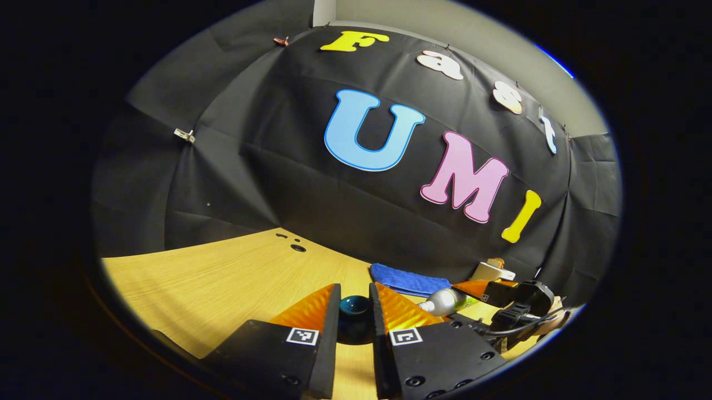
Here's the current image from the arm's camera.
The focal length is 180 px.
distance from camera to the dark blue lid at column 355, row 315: 0.099m.
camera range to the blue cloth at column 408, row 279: 0.536m.
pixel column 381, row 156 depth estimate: 0.624m.
